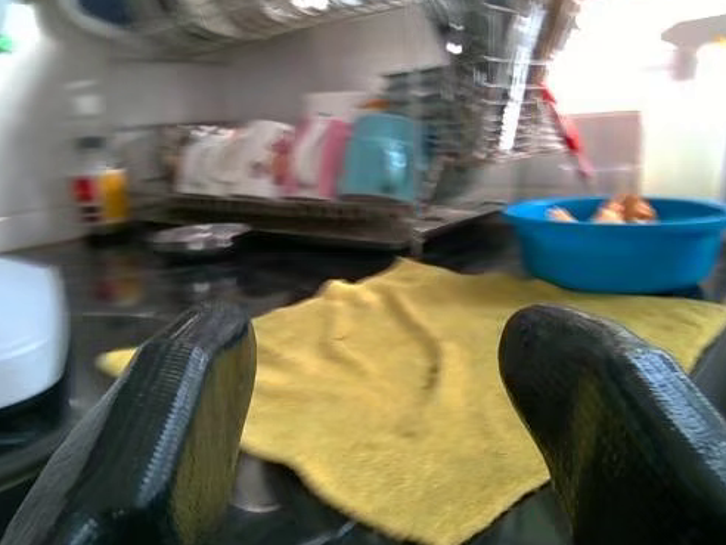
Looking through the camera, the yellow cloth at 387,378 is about 32 cm away.
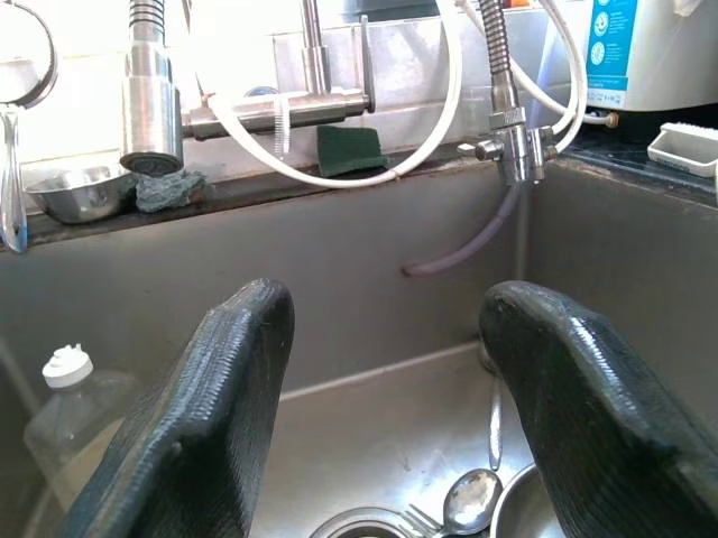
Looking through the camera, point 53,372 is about 30 cm away.
